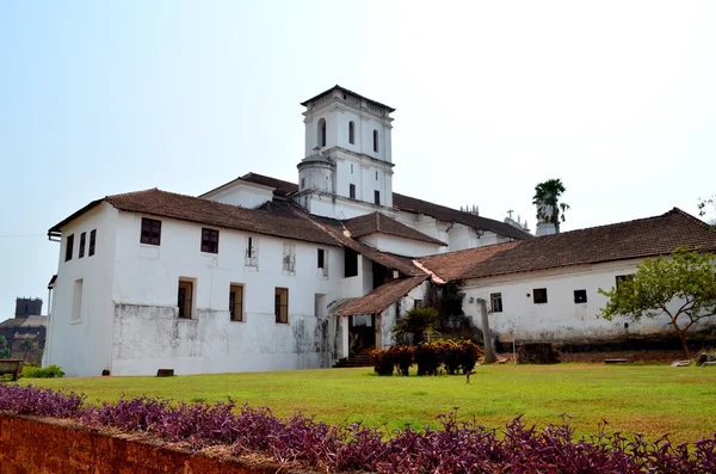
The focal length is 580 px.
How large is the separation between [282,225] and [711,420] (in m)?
25.7

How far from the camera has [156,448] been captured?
13.2ft

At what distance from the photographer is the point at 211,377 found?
1556 cm

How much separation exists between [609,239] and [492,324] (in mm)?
6490

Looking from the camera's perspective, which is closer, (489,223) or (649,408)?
(649,408)

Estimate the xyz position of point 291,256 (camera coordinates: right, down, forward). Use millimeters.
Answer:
(-3302, 952, 28750)

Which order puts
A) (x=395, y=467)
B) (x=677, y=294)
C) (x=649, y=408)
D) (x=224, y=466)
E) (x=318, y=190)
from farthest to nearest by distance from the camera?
(x=318, y=190) > (x=677, y=294) > (x=649, y=408) > (x=224, y=466) > (x=395, y=467)

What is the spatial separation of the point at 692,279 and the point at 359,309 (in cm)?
1319

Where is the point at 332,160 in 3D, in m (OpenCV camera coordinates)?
(-1.82, -5.42, 40.94)

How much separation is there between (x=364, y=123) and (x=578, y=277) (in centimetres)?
2316

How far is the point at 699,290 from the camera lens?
1909 centimetres

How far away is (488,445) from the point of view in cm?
281

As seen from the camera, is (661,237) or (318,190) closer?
(661,237)

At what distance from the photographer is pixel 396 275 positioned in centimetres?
2938

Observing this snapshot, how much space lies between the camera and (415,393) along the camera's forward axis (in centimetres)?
878

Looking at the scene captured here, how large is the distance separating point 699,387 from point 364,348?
65.0 feet

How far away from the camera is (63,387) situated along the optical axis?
12.4 m

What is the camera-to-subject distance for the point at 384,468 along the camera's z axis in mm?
2770

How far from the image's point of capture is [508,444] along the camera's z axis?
9.23 feet

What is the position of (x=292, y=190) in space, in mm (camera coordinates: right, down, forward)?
(-4787, -3425, 42438)

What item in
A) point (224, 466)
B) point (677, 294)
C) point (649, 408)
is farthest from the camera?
point (677, 294)

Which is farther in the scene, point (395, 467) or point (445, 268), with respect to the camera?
point (445, 268)

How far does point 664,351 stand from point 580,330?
136 inches
